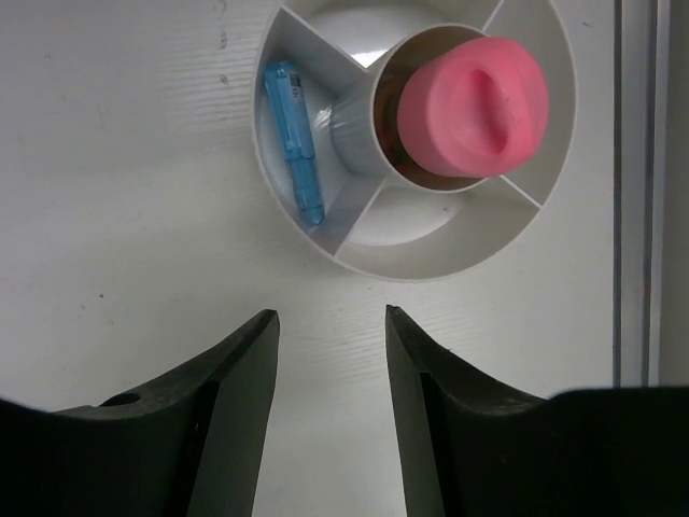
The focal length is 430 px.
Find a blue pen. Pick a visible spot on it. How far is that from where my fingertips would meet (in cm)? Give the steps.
Where the fingertips would meet: at (331, 316), depth ≈ 14.9 cm
Blue pen: at (296, 140), depth ≈ 23.0 cm
Ahead = object depth − fingertip depth = 23.0 − 14.9 = 8.1 cm
Right of the fingertips ≈ -2.2 cm
Down from the fingertips ≈ -8.5 cm
Total distance = √(ahead² + right² + down²) = √(8.1² + (-2.2)² + (-8.5)²) = 11.9 cm
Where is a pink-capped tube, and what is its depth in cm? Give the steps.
Pixel: (474, 102)
Opposite edges: (407, 152), (541, 75)
Apparent size = √((541 − 407)² + (152 − 75)²) = 155 px
Real size ≈ 4.6 cm
Depth = focal length × real size / apparent size = 430 × 4.6 / 155 = 12.8 cm
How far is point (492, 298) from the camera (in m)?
0.321
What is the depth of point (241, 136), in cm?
25.8
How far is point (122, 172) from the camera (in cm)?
24.9
